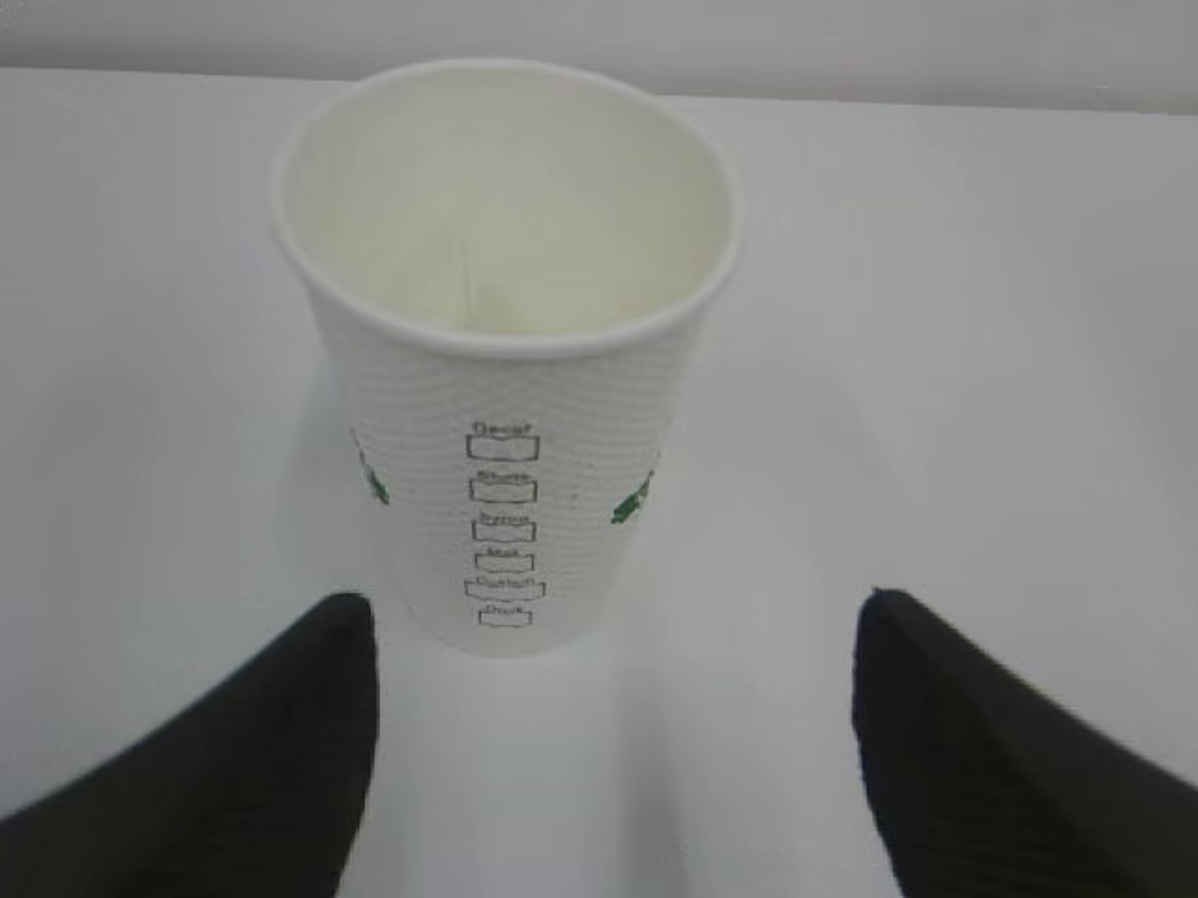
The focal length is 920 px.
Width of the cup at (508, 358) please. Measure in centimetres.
Approx. 7.2 centimetres
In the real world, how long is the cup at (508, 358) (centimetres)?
Approx. 11.0 centimetres
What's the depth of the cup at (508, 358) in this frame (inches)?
Approx. 5.3 inches
